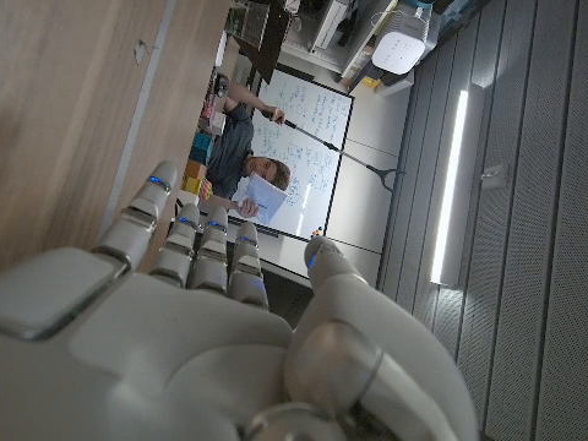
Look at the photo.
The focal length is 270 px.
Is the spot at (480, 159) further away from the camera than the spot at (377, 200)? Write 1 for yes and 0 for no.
0
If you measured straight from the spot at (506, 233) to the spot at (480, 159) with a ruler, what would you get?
0.50 meters
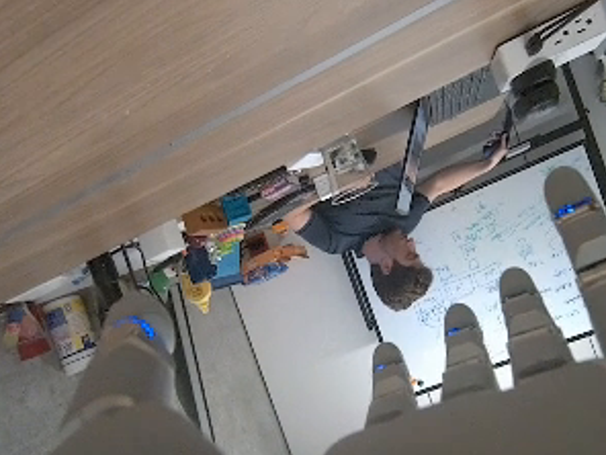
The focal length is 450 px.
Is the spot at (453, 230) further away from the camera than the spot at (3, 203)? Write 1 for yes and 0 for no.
1
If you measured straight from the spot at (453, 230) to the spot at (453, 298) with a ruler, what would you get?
0.30 meters
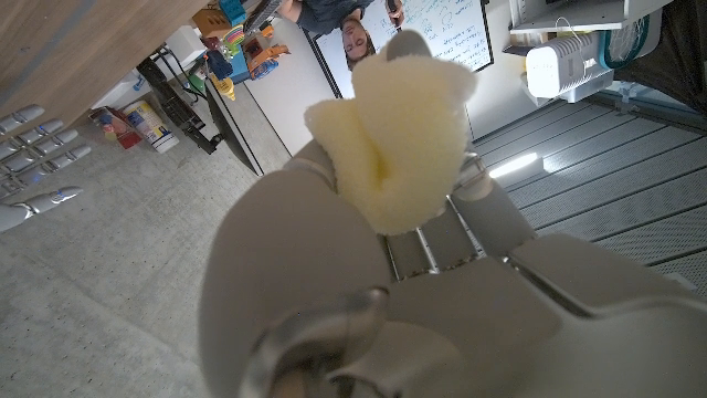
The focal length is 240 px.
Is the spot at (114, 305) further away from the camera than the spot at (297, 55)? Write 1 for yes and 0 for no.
0
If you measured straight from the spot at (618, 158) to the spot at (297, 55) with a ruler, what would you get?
2.48 meters
